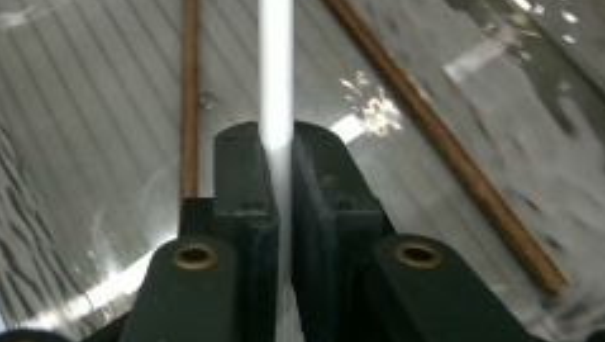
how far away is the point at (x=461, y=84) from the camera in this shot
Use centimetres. 19.5 centimetres.
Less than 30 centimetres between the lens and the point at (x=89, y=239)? Yes.
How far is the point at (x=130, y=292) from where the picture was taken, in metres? 0.194 metres.
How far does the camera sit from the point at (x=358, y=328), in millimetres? 79 millimetres.
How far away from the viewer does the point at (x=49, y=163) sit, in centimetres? 20.3 centimetres.
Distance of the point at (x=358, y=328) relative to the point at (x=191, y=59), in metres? 0.162 metres.
